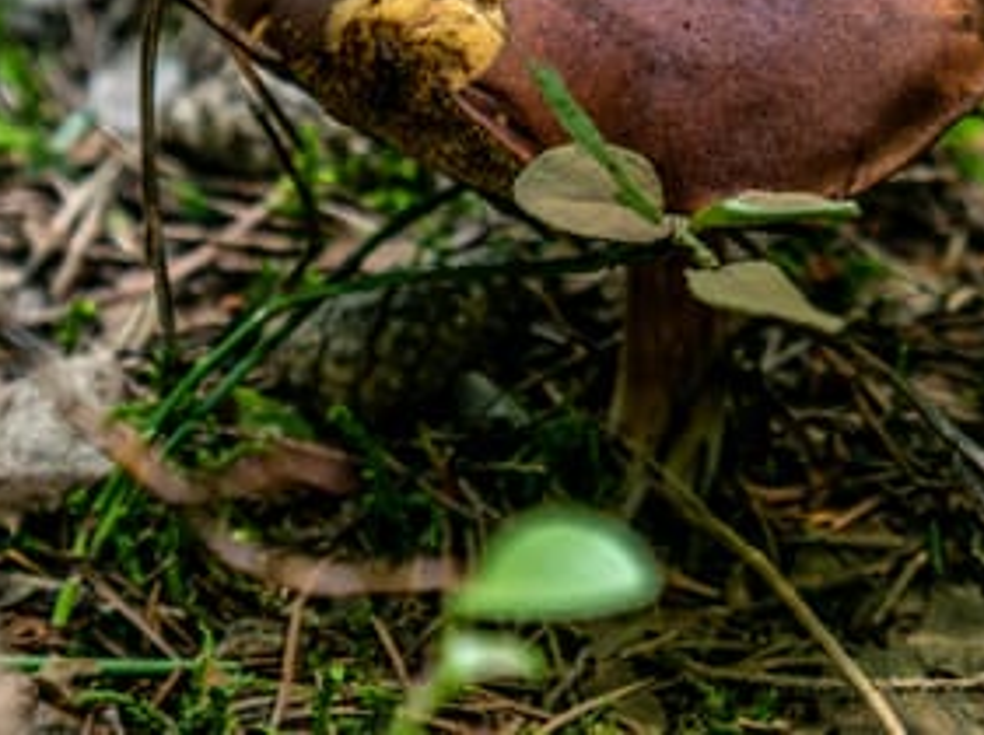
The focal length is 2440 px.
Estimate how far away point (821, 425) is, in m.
0.364
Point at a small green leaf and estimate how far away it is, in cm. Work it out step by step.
Location: (558, 572)
Edges: (453, 596), (653, 561)
Size in the image = sqrt((653 - 453)^2 + (596 - 561)^2) = 203 px
Real size ≈ 1.6 cm
Distance = focal length * real size / size in the image = 2440 * 1.6 / 203 = 19.2 cm
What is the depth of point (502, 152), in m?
0.279
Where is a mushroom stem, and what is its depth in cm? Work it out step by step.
Location: (670, 365)
Edges: (667, 253), (677, 474)
Size in the image = sqrt((677 - 667)^2 + (474 - 253)^2) = 221 px
Real size ≈ 3.1 cm
Distance = focal length * real size / size in the image = 2440 * 3.1 / 221 = 34.2 cm
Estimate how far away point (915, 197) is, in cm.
43.3
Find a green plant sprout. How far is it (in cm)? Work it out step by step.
Location: (642, 215)
Edges: (541, 155), (838, 320)
Size in the image = sqrt((838 - 541)^2 + (320 - 155)^2) = 340 px
Real size ≈ 3.7 cm
Distance = focal length * real size / size in the image = 2440 * 3.7 / 340 = 26.6 cm
